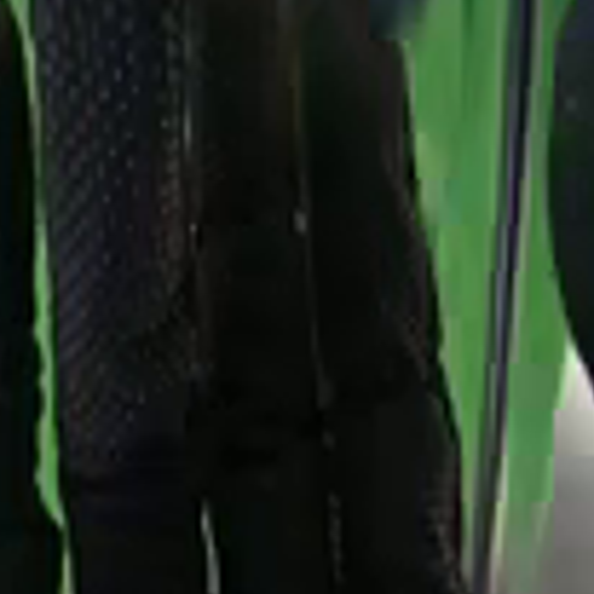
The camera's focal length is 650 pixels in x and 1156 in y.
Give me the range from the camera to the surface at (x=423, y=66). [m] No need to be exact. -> It's roughly 1.40 m from the lens.
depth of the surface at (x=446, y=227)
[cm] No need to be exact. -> The depth is 155 cm.
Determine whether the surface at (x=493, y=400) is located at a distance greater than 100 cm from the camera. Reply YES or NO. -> NO
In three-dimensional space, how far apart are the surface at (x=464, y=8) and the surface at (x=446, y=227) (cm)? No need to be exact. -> The distance is about 28 cm.
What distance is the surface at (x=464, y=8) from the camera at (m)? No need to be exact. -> I'd say 1.42 m.
